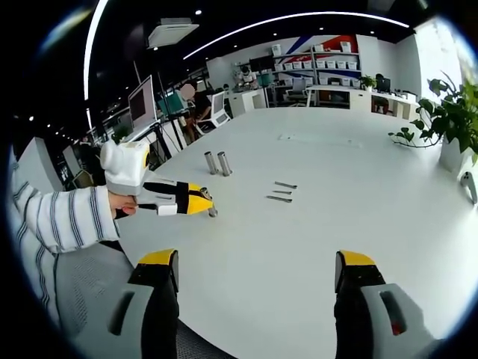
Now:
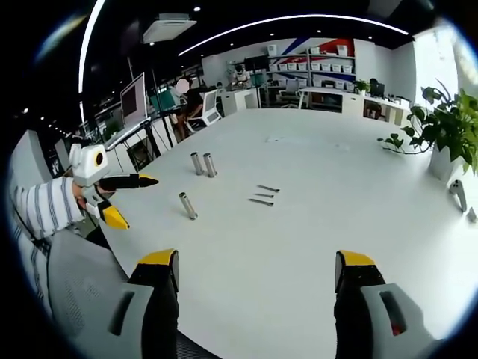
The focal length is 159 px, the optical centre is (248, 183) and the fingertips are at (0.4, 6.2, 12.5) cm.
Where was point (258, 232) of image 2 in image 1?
[278, 229]
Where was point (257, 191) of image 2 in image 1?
[274, 188]
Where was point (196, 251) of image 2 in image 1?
[212, 249]
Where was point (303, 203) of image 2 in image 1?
[320, 199]
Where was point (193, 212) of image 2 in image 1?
[213, 208]
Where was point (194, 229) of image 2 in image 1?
[213, 228]
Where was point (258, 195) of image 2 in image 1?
[276, 192]
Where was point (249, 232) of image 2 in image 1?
[268, 229]
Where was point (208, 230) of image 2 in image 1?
[226, 228]
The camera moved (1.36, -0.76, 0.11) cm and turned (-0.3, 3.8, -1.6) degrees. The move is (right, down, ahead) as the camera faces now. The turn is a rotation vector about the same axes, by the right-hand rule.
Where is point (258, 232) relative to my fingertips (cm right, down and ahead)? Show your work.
Same point in image 1: (278, 229)
Lens distortion: small
Corrected for the turn = (278, 229) rotated by (0.3, -3.8, 1.6) degrees = (266, 228)
Shift in x = 266 − 258 = 8 px, too small to triangulate
Depth by eye ≈ 25.9 cm
Right of the camera ≈ 1.7 cm
Down from the camera ≈ 8.3 cm
From the fingertips = (right, down, depth) − fingertips = (1.7, 8.3, 25.9) − (0.4, 6.2, 12.5) = (1.3, 2.1, 13.4) cm
Between the fingers? no
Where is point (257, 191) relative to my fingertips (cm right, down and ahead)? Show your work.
Same point in image 1: (274, 188)
Lens distortion: small
Corrected for the turn = (274, 188) rotated by (0.3, -3.8, 1.6) degrees = (263, 188)
Shift in x = 263 − 257 = 6 px, too small to triangulate
Depth by eye ≈ 34.4 cm
Right of the camera = (x − centre x) × depth ÷ focal length = (257 − 248) × 34.4 ÷ 159 = 1.9 cm
Down from the camera = (y − centre y) × depth ÷ focal length = (191 − 183) × 34.4 ÷ 159 = 1.7 cm
From the fingertips = (right, down, depth) − fingertips = (1.9, 1.7, 34.4) − (0.4, 6.2, 12.5) = (1.5, -4.5, 21.9) cm
Between the fingers? no
